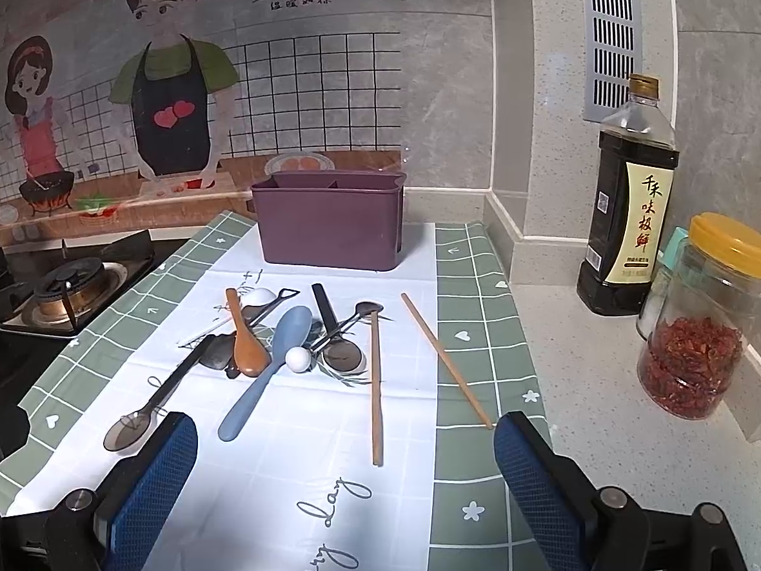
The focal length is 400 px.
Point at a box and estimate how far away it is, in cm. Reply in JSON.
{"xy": [333, 218], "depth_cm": 47.0}
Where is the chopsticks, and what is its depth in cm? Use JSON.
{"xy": [376, 383], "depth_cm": 32.2}
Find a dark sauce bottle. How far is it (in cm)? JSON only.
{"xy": [630, 210], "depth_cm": 31.6}
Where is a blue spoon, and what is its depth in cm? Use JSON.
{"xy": [268, 371], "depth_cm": 34.1}
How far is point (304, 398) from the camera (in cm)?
31.4
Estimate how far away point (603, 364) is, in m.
0.32
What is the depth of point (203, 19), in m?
0.50
